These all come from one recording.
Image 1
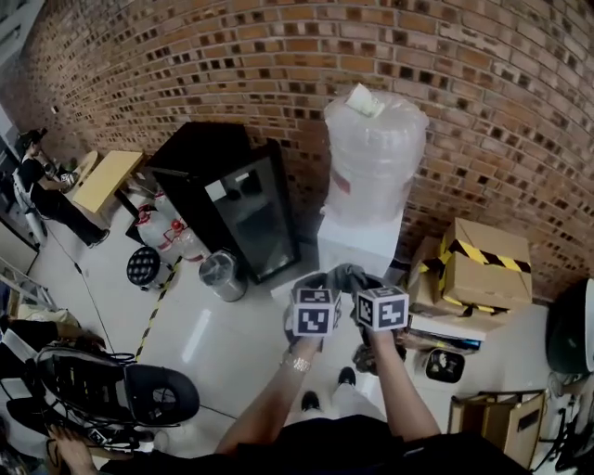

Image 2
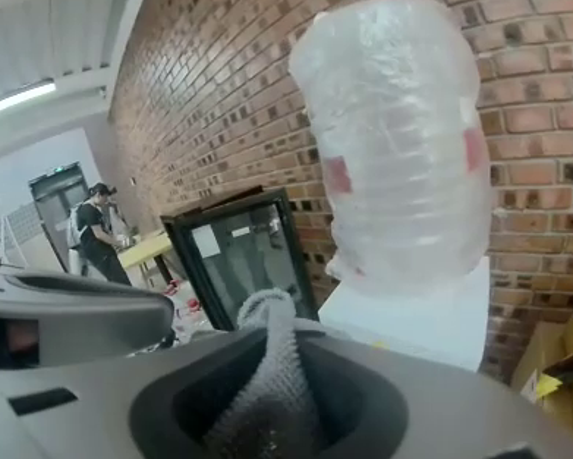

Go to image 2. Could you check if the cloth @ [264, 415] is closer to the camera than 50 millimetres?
no
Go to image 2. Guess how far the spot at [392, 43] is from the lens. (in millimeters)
Its depth is about 174 millimetres.
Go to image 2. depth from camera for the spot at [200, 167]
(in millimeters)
The spot at [200, 167] sits about 1058 millimetres away.
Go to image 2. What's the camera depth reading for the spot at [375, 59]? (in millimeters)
Looks like 187 millimetres.
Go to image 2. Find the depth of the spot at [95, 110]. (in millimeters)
The depth is 1685 millimetres.
